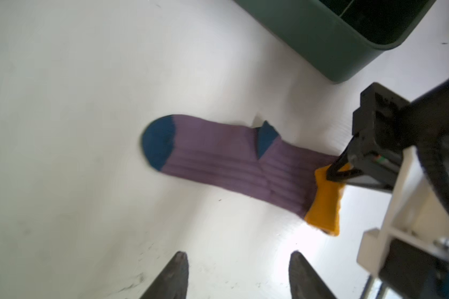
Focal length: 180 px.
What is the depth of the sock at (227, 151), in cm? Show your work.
True span ≈ 24.5 cm
Opposite edges: (148, 125), (315, 180)
Apparent span = √((315 − 148)² + (180 − 125)²) = 176 px
Distance from the camera = focal length × true span ÷ apparent span = 180 × 24.5 ÷ 176 = 25.1 cm
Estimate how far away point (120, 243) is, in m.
0.244
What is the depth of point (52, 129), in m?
0.264
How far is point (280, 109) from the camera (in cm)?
26.0
